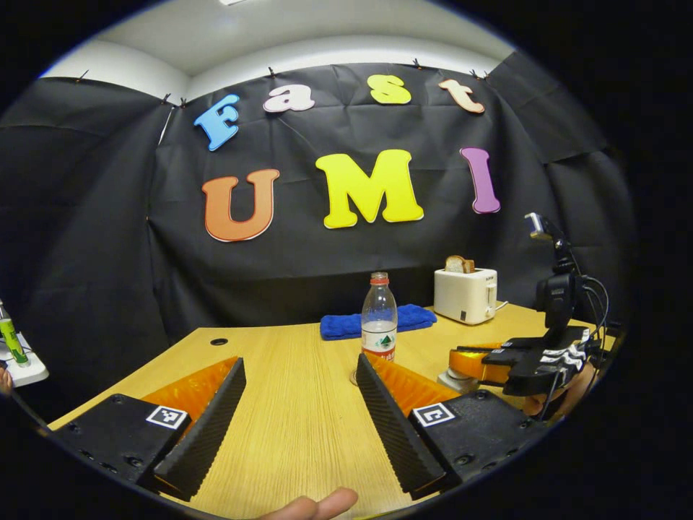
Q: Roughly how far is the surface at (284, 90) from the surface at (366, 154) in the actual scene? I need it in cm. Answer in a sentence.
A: The straight-line distance between the surface at (284, 90) and the surface at (366, 154) is 54.0 cm.
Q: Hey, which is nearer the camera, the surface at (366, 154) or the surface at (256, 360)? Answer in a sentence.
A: Comparing the surface at (366, 154) with the surface at (256, 360), the nearer to the camera is the surface at (256, 360).
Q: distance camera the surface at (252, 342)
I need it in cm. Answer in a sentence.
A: The surface at (252, 342) has a depth from the camera of 52.5 cm.
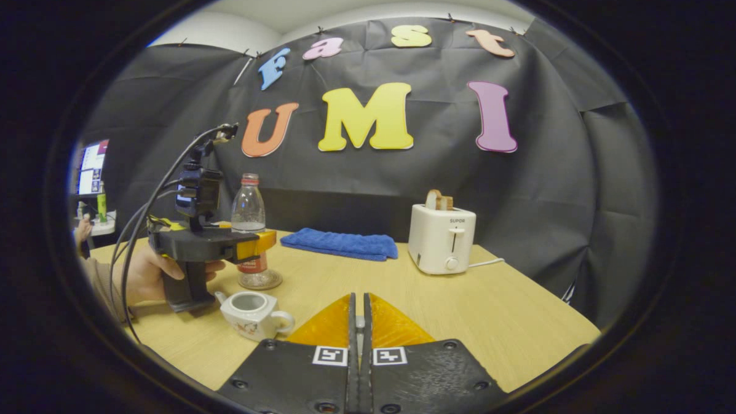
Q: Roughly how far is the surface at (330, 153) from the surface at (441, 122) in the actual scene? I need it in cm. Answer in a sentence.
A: The straight-line distance between the surface at (330, 153) and the surface at (441, 122) is 41.4 cm.
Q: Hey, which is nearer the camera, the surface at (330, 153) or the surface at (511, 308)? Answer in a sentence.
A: Comparing the surface at (330, 153) with the surface at (511, 308), the nearer to the camera is the surface at (511, 308).
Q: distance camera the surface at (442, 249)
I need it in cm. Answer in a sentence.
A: The surface at (442, 249) has a depth from the camera of 39.6 cm.
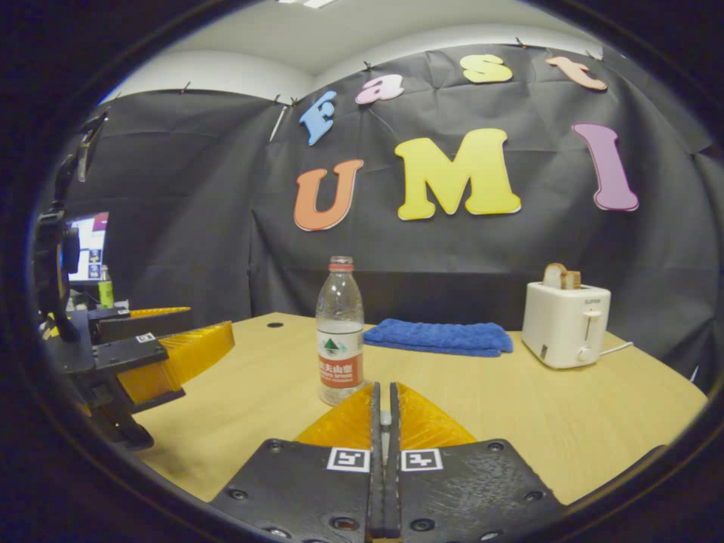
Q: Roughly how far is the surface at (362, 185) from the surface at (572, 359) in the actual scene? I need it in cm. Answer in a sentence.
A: The straight-line distance between the surface at (362, 185) and the surface at (572, 359) is 81.5 cm.
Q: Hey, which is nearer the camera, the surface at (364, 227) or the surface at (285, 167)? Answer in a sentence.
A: Comparing the surface at (364, 227) with the surface at (285, 167), the nearer to the camera is the surface at (364, 227).
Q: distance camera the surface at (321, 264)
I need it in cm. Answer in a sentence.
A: The surface at (321, 264) has a depth from the camera of 86.5 cm.
